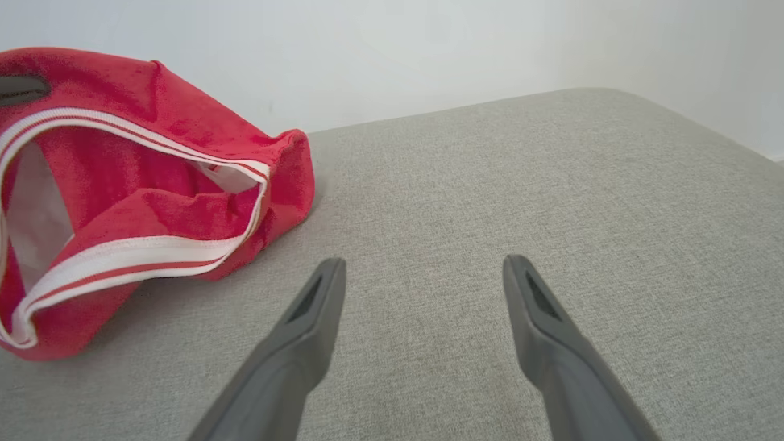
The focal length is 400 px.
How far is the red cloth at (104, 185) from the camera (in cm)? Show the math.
Physical size ≈ 11.9 cm
Edge pixels: (33, 49), (152, 277)
Apparent size = √((152 - 33)² + (277 - 49)²) = 257 px
Depth = focal length × physical size / apparent size = 400 × 11.9 / 257 = 18.5 cm
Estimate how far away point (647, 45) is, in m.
0.625
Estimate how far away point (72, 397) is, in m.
0.194
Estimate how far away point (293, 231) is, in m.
0.274
